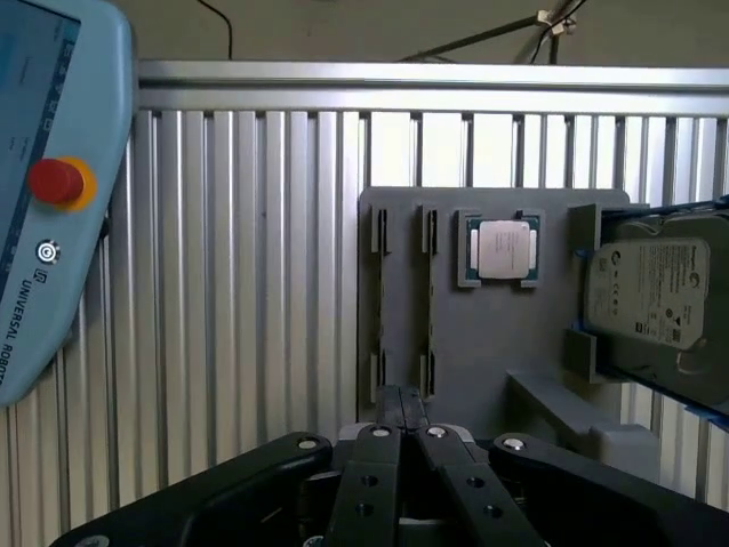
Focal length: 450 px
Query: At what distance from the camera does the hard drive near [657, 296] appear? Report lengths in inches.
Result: 10.3 inches.
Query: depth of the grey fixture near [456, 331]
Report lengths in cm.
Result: 35.0 centimetres.
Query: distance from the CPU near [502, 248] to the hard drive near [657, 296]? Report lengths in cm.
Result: 10.6 centimetres.
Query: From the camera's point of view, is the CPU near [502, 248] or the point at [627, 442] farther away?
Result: The CPU near [502, 248].
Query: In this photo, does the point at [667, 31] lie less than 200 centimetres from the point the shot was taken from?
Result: Yes.
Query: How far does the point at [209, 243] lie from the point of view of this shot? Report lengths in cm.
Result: 36.1 centimetres.
